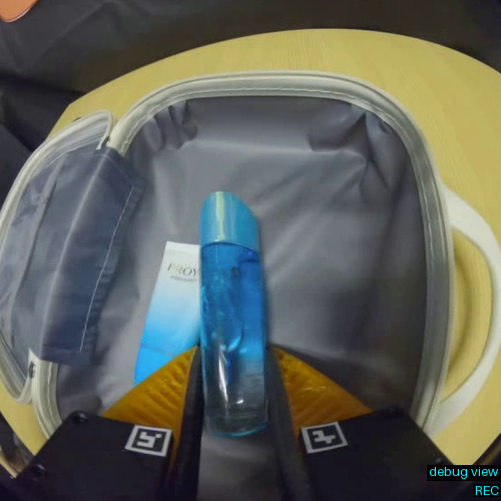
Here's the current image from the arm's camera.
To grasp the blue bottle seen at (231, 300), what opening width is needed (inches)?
about 1.5 inches
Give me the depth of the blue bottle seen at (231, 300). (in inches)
about 6.3 inches
